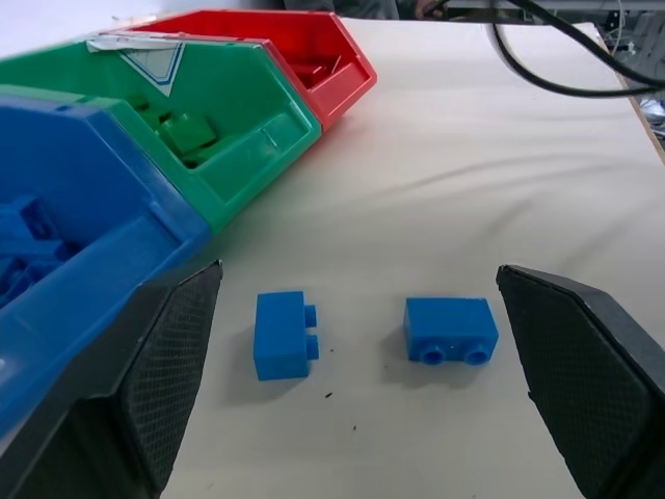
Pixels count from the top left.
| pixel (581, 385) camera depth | 7.0 cm. |
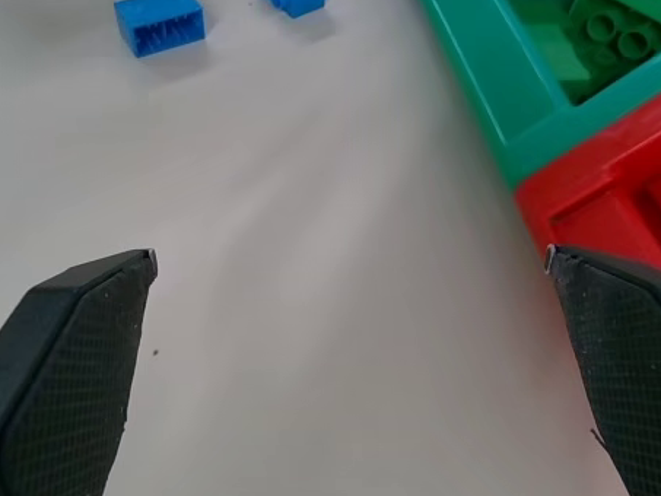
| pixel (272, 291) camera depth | 19.0 cm. |
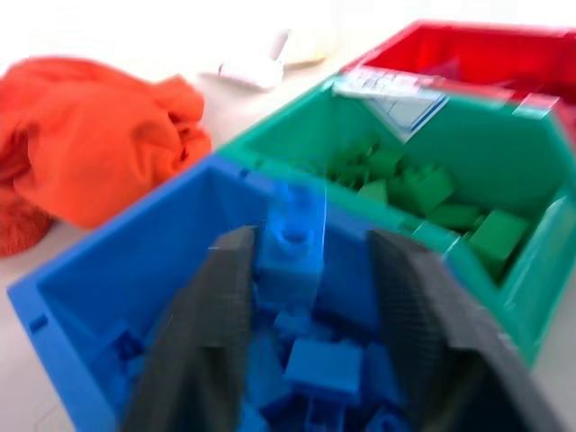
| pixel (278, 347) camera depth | 18.1 cm. |
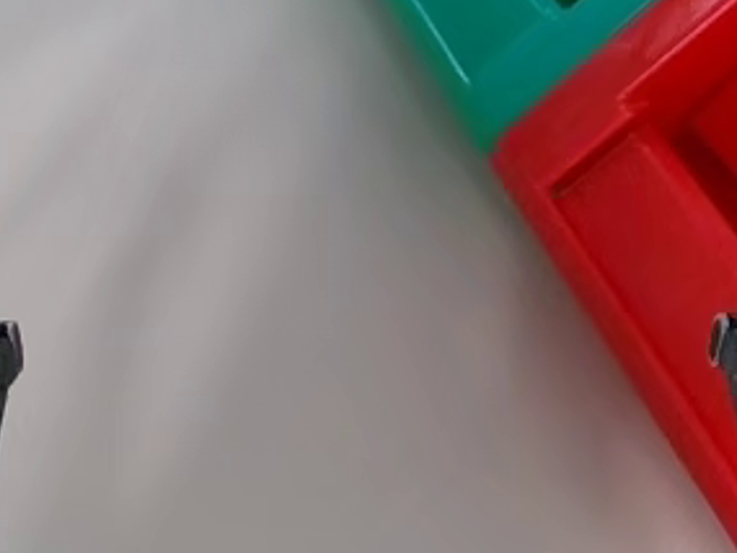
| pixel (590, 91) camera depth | 17.5 cm. |
